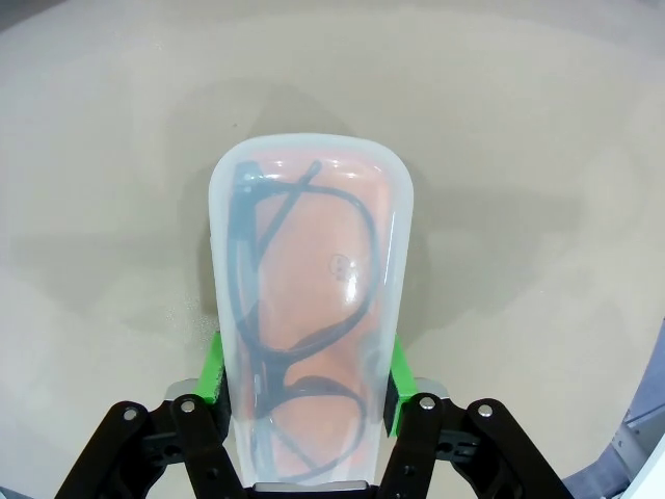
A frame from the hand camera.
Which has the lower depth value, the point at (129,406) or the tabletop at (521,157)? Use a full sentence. Out of the point at (129,406) and the tabletop at (521,157), closest to the camera is the point at (129,406).
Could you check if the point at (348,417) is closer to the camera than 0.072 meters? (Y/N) N
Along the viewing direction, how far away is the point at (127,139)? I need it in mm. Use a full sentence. From the viewpoint of this photo, the point at (127,139) is 121 millimeters away.
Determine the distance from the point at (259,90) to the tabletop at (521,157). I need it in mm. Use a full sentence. The distance separating the point at (259,90) and the tabletop at (521,157) is roughly 102 millimeters.
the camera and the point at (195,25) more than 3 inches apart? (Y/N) Y
